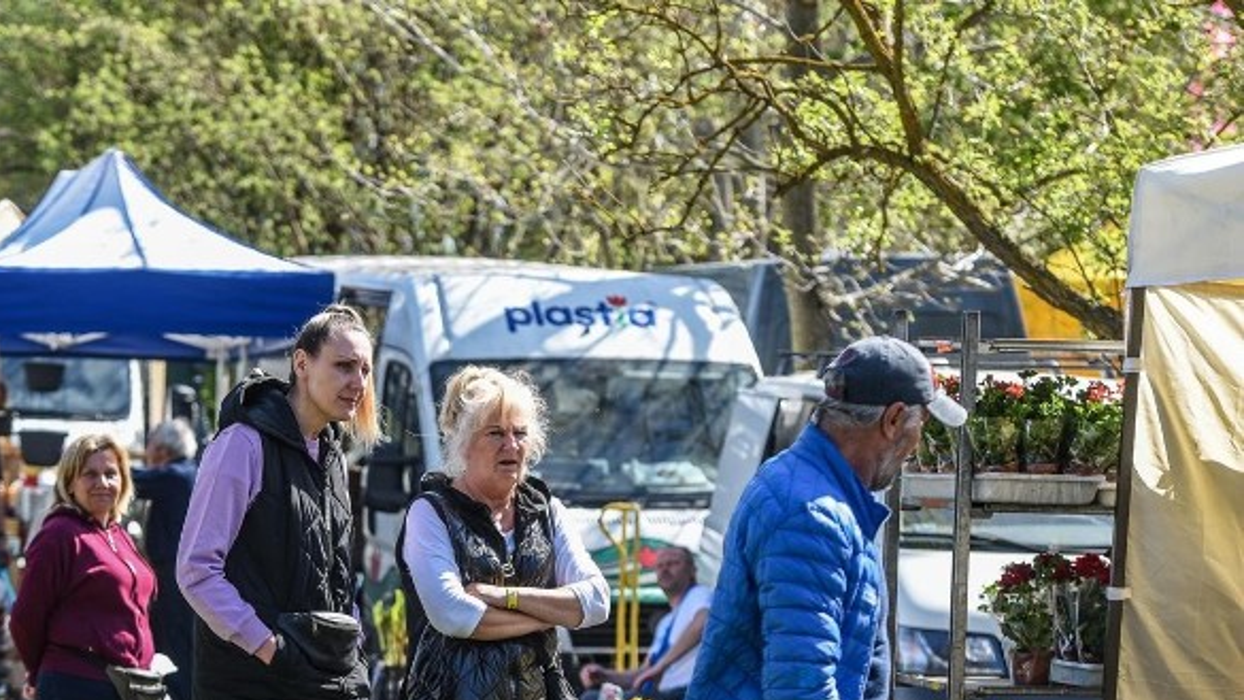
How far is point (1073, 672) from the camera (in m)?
13.77
